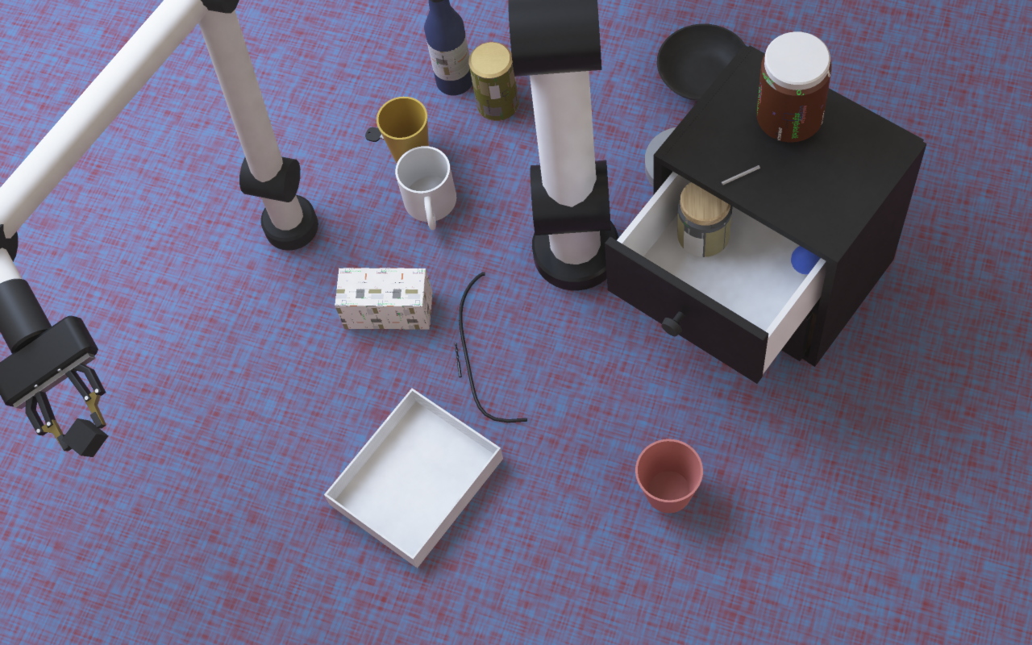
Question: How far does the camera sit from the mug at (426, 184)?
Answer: 7.7 feet

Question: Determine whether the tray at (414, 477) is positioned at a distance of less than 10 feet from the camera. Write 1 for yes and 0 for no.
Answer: 1

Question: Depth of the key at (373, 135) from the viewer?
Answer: 7.9 feet

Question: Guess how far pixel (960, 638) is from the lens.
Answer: 6.5 feet

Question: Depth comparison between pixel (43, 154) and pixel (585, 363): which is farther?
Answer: Pixel (585, 363)

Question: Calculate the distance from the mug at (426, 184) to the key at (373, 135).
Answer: 0.4 feet

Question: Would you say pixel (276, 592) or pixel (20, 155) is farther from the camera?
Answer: Pixel (20, 155)

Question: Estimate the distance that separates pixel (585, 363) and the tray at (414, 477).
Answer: 1.0 feet

